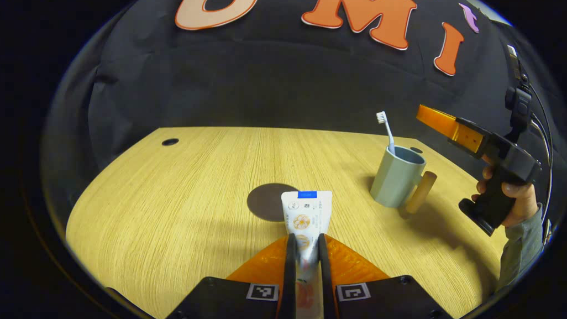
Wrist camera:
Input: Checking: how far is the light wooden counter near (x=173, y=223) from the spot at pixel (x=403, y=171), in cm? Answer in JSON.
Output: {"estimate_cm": 38.7}
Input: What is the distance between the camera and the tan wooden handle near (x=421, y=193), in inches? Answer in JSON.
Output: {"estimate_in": 9.0}
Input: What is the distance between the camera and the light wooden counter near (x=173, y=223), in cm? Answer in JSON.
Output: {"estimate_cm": 22.0}
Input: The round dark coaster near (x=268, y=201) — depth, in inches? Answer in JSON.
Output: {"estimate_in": 11.4}
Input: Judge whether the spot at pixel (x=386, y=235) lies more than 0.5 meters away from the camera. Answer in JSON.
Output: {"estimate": false}
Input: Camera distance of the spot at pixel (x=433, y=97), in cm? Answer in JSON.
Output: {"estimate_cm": 52.5}
